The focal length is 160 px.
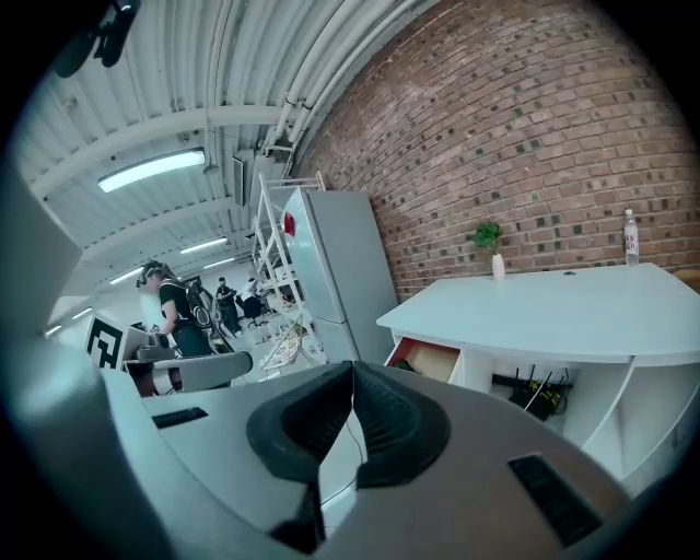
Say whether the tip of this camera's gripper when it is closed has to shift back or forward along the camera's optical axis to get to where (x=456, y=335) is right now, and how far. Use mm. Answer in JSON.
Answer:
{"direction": "forward", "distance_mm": 313}

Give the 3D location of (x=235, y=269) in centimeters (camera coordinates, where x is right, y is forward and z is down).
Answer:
(-396.4, 489.7, -40.7)

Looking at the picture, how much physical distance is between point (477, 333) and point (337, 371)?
47.7 cm

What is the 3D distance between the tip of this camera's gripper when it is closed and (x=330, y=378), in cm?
2.2

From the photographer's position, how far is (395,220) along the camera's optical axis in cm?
114.2

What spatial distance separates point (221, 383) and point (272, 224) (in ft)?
4.639

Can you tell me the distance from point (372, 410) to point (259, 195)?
327.3 cm

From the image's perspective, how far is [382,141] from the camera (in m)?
0.968

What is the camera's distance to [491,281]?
672mm

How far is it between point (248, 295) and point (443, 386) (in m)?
5.039

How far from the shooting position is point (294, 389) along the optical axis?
70 mm

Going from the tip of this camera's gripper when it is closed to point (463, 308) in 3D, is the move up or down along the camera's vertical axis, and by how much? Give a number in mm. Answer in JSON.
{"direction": "down", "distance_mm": 50}

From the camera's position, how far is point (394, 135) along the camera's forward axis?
2.894ft

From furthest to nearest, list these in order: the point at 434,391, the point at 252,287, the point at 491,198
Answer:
the point at 252,287 → the point at 491,198 → the point at 434,391

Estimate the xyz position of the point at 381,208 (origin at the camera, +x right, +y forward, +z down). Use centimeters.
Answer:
(22.0, 120.8, -56.9)

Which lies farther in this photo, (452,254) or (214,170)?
(214,170)

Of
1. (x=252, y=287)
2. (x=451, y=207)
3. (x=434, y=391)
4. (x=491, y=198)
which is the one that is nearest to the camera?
(x=434, y=391)

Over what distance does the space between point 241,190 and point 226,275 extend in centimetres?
379.8

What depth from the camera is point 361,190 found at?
50.88 inches

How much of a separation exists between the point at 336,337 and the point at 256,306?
13.478ft

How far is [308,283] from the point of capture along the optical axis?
3.791ft

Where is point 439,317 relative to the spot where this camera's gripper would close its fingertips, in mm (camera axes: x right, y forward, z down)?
(324, 452, 80)

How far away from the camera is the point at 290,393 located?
0.067 meters

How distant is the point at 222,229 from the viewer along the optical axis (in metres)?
3.681

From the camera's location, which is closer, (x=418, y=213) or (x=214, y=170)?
(x=418, y=213)

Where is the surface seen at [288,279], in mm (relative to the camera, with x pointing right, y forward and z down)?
(-548, 1343, -18)

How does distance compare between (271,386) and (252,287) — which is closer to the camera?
(271,386)
